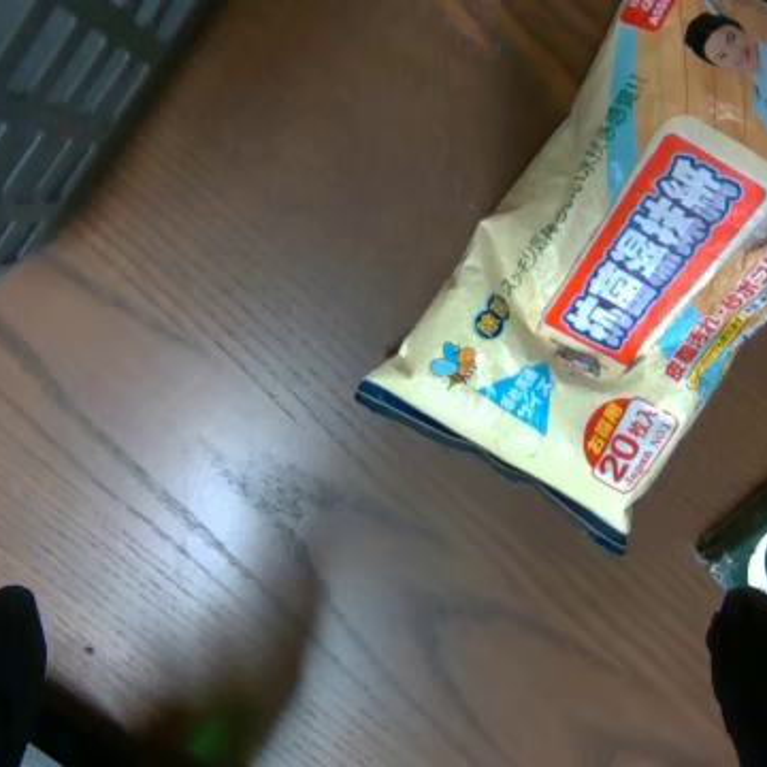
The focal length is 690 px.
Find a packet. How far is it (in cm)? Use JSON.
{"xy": [731, 128], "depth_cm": 24.1}
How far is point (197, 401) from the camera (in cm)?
32.8
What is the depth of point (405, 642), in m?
0.341
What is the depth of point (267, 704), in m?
0.353
